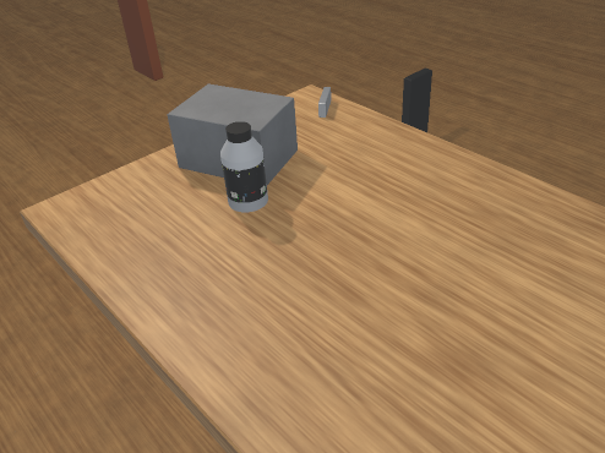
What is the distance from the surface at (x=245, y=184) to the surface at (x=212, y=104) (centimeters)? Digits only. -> 14.9
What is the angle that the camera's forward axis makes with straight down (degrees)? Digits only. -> 51
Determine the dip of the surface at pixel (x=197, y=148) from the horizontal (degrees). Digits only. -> 90
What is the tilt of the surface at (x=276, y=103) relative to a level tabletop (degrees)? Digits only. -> 1
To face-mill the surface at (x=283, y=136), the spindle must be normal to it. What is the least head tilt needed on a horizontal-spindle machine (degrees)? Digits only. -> 0
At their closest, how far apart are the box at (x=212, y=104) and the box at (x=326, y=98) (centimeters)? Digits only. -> 10.5
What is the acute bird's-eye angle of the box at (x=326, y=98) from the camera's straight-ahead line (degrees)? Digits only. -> 13
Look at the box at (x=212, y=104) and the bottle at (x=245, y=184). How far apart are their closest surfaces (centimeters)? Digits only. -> 0.8
